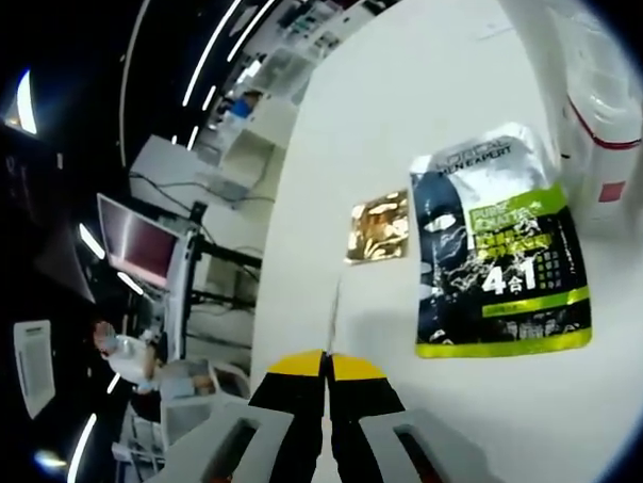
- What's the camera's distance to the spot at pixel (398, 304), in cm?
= 15.9
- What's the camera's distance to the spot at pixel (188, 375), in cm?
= 102.5
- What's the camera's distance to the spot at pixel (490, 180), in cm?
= 12.0
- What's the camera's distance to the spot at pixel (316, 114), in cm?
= 44.1
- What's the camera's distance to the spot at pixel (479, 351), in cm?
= 9.7
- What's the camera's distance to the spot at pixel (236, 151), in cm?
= 295.2
